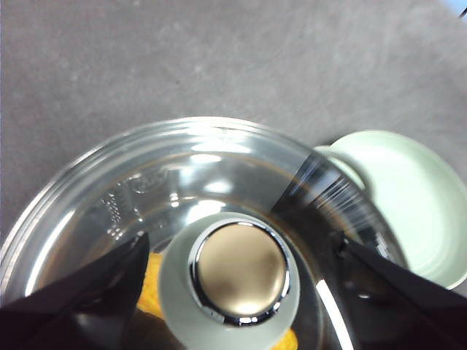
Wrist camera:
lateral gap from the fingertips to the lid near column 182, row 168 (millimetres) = left: 42
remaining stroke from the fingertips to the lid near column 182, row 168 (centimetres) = 12
